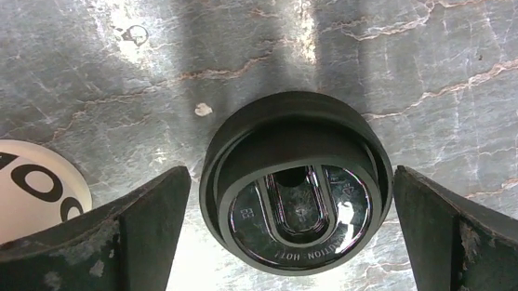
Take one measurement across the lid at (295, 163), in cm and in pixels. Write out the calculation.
Actual size ~ 8.6 cm
Opposite edges: (295, 92), (295, 274)
Size in the image = 274 - 92 = 182 px
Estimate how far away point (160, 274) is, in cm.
11.8
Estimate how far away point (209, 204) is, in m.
0.16
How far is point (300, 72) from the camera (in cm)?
16.3
